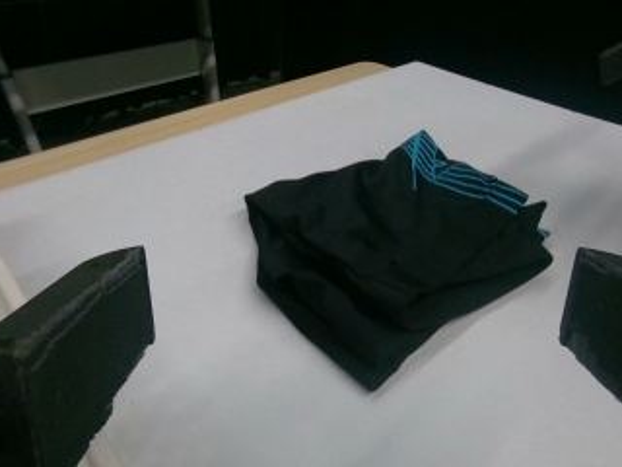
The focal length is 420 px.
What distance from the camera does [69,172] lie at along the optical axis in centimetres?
38.6

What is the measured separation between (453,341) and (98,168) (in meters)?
0.34

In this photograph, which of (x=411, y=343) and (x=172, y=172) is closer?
(x=411, y=343)

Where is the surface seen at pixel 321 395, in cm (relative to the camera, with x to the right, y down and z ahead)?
(0.6, 8.7, 22.5)

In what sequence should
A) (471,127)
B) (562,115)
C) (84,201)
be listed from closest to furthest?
(84,201)
(471,127)
(562,115)

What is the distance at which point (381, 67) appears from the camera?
706mm

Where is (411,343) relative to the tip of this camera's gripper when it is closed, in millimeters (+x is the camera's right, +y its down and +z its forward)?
(45, 54, 123)

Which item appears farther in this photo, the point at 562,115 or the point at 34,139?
the point at 34,139

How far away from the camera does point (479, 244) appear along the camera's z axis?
292mm

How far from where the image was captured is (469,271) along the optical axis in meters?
0.27

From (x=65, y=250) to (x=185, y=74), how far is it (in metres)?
1.67

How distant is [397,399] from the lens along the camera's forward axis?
8.80 inches

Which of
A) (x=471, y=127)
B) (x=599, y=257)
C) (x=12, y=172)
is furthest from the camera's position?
(x=471, y=127)

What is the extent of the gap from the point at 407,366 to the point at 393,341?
2.6cm

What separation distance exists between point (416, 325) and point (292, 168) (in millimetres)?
221

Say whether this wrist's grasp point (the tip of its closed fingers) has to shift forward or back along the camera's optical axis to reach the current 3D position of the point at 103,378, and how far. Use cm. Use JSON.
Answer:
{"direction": "back", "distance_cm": 4.4}

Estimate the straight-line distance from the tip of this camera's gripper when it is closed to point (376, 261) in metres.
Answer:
0.14

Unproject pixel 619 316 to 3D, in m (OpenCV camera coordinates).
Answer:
(0.055, 0.015, 0.073)

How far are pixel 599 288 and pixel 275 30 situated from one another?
258.0cm

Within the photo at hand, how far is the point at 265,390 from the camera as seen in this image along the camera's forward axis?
0.23m

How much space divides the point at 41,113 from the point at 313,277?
1.96 metres

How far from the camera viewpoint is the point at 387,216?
1.047 ft

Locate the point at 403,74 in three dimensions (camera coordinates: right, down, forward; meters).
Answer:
(0.136, -0.233, 0.617)

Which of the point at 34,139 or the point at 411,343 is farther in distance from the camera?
the point at 34,139

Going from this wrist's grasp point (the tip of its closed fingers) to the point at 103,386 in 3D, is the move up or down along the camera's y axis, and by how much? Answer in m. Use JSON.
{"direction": "down", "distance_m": 0.017}

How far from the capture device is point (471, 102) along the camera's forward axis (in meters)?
0.55

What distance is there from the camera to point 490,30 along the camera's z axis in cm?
103.4
